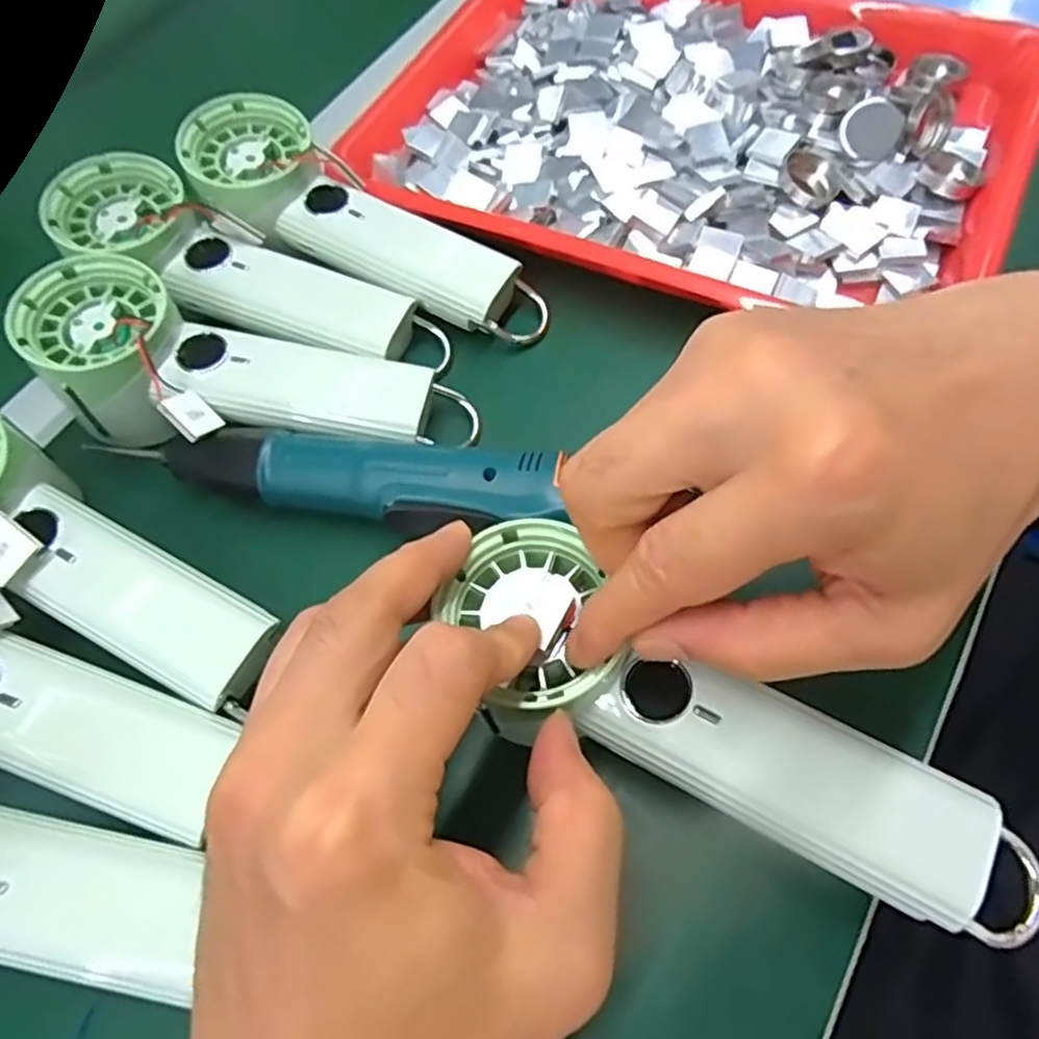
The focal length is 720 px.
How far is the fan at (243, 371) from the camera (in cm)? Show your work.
Edge pixels: (29, 276), (474, 440)
Real size ≈ 20.6 cm
Size in pixels = √((474 − 29)² + (440 − 276)²) = 474 px
Distance = focal length × real size / size in pixels = 720 × 20.6 / 474 = 31.3 cm
